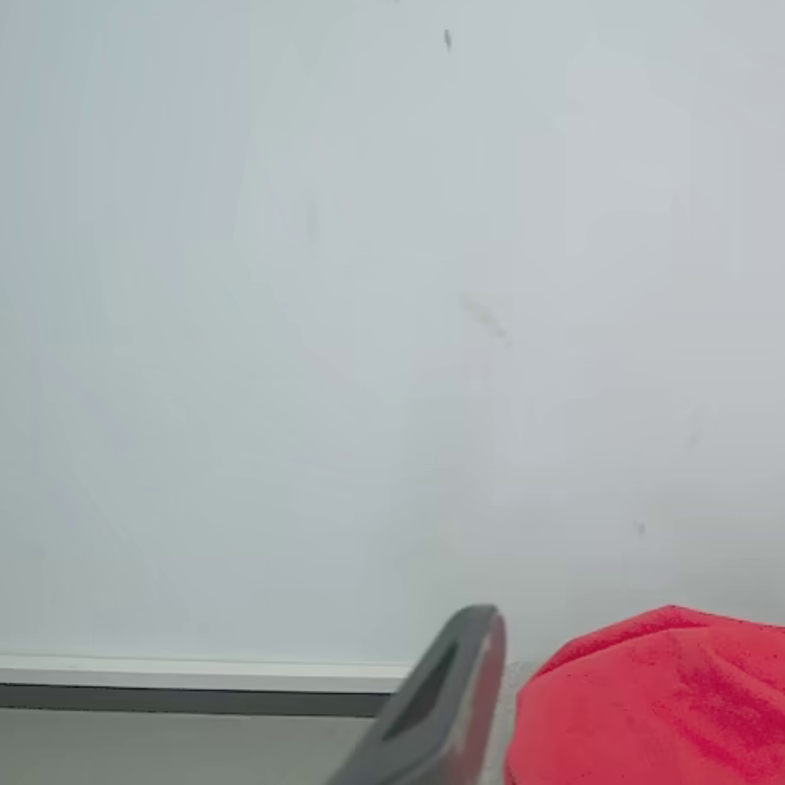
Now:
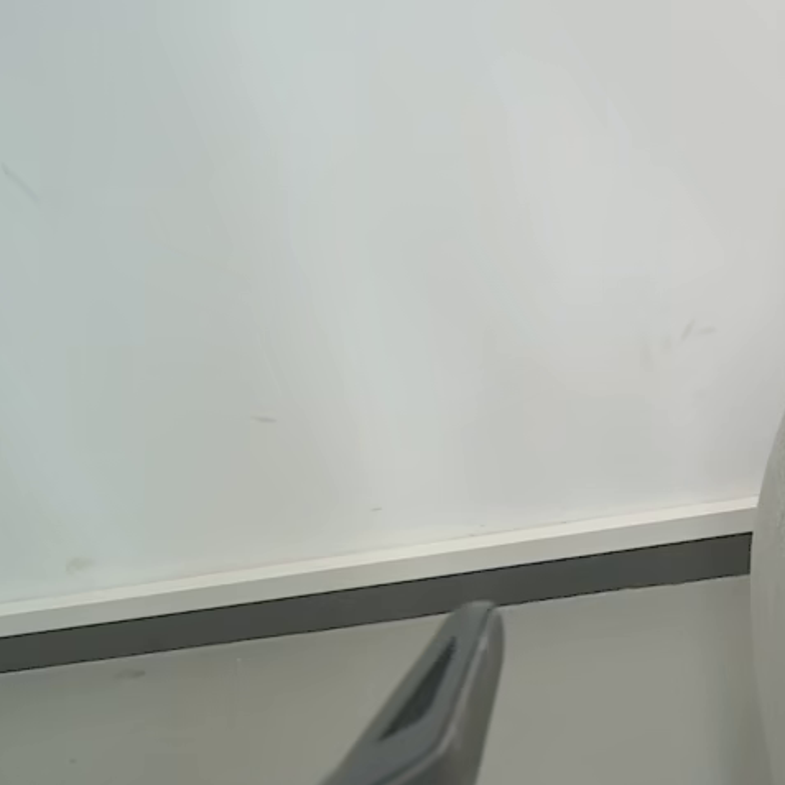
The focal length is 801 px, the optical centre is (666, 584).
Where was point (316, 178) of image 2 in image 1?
[239, 438]
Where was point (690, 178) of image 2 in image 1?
[534, 497]
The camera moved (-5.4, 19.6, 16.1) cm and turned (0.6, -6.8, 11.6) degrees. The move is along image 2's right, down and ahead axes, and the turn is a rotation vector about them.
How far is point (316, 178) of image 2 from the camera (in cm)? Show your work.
Same point in image 1: (239, 438)
Lens distortion: small
Without the rotation = (239, 438) rotated by (-0.6, 6.8, -11.6) degrees = (336, 529)
Disparity in y = 529 - 178 = 351 px
Pixels from centre = 529 - 584 = -55 px
Depth = (focal length * move down - pixels from centre * move ahead) / disparity = (801 * 19.6 - (-55) * 16.1) / 351 = (15699.6 - (-885.5)) / 351 = 16585.1 / 351 = 47.3 cm
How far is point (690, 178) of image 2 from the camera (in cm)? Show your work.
Same point in image 1: (534, 497)
Lens distortion: small
Without the rotation = (534, 497) rotated by (-0.6, 6.8, -11.6) degrees = (616, 525)
Disparity in y = 525 - 178 = 347 px
Pixels from centre = 525 - 584 = -59 px
Depth = (focal length * move down - pixels from centre * move ahead) / disparity = (801 * 19.6 - (-59) * 16.1) / 347 = (15699.6 - (-949.9)) / 347 = 16649.5 / 347 = 48.0 cm
